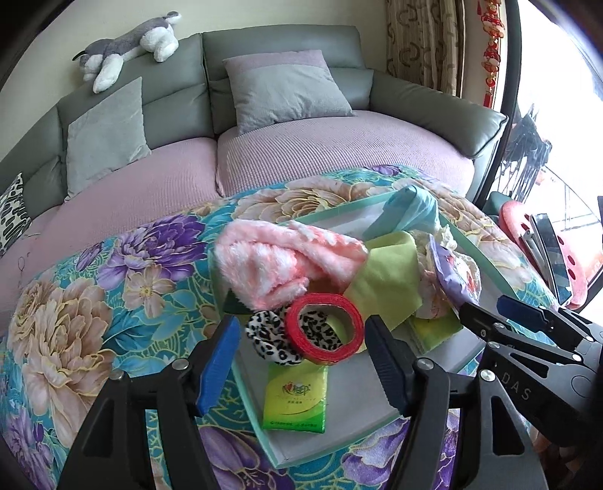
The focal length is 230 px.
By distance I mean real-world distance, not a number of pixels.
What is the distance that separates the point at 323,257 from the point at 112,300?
29.0 cm

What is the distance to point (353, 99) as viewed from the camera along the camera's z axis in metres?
0.85

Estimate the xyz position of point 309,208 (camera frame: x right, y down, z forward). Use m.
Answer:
(0.014, -0.075, 0.336)

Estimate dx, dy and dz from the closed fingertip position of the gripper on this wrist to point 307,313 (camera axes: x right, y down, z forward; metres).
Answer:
(0.006, 0.007, 0.043)

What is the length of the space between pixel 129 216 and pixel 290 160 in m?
0.36

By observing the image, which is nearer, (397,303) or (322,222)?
(397,303)

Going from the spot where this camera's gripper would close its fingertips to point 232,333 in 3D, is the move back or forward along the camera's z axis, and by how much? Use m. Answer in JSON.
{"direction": "back", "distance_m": 0.029}

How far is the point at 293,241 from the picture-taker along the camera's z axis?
0.595ft

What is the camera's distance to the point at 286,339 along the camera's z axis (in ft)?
0.52

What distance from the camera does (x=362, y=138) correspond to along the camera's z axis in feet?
1.76

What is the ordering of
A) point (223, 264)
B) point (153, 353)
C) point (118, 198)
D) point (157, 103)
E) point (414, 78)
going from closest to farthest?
point (223, 264) < point (153, 353) < point (118, 198) < point (157, 103) < point (414, 78)

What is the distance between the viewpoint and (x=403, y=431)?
14.2cm

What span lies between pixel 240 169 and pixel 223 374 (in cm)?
47.9

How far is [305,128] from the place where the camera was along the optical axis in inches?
23.30

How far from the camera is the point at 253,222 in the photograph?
7.21 inches

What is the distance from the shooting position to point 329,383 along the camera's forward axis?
177mm

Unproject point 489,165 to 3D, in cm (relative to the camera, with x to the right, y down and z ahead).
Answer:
(74.9, -37.1, 63.0)

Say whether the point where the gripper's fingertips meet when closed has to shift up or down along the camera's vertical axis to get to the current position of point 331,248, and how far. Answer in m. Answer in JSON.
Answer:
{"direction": "up", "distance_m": 0.043}

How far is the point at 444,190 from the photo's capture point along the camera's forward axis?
0.36 m

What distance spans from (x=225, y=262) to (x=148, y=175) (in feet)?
1.66

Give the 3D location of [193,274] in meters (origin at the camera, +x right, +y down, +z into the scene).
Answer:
(-0.134, 0.018, 0.267)

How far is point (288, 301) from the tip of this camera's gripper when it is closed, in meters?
0.05

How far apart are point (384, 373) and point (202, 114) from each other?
0.99 metres

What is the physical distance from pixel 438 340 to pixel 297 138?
0.55 metres

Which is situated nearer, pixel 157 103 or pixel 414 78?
pixel 157 103

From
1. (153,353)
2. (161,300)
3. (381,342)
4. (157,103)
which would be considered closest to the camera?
(381,342)

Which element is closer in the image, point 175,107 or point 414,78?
point 175,107
